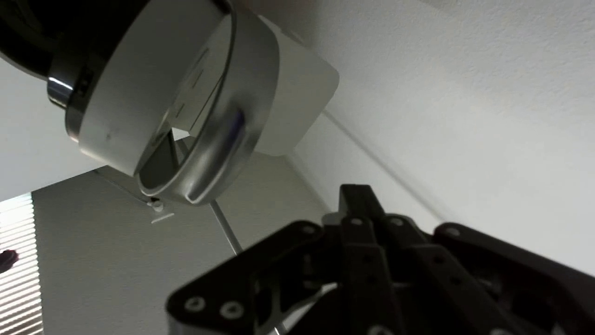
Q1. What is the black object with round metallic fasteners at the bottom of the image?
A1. It is the gripper through which the camera's viewpoint is carried.

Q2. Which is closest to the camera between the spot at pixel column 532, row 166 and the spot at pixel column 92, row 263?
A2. the spot at pixel column 532, row 166

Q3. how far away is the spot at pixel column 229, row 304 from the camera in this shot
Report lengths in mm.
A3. 86 millimetres

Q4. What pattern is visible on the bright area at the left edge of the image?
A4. Horizontal stripes, like window blinds

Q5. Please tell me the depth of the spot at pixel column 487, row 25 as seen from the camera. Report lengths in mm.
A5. 414 millimetres

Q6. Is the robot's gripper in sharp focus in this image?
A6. No, the dark gripper appears somewhat blurred.

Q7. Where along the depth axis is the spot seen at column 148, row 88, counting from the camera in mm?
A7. 137 millimetres

